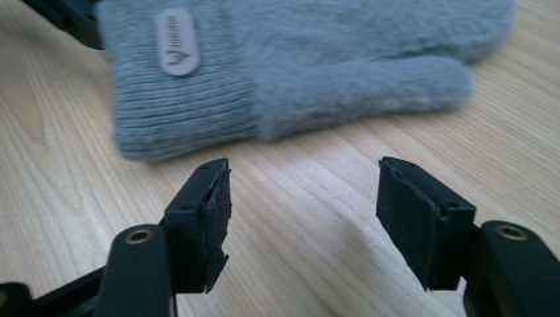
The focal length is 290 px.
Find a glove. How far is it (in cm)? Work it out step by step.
Position in the image: (267, 69)
Edge pixels: (114, 80), (469, 80)
Size in the image = 469 − 114 = 355 px
Actual size ≈ 16.8 cm
Depth = focal length × actual size ÷ size in the image = 290 × 16.8 ÷ 355 = 13.7 cm
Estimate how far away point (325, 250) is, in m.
0.117
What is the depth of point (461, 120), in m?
0.146
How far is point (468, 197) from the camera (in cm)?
12.6
